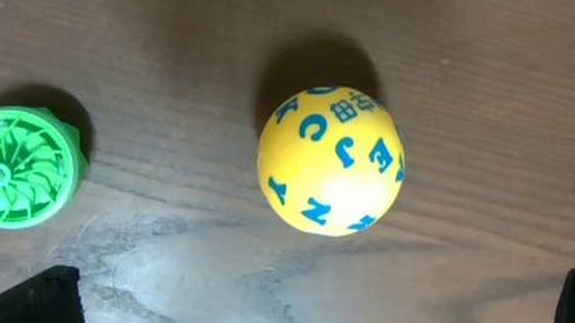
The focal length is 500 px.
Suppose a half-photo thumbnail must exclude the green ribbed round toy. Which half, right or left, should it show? Right
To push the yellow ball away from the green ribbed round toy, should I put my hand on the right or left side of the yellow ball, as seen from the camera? Left
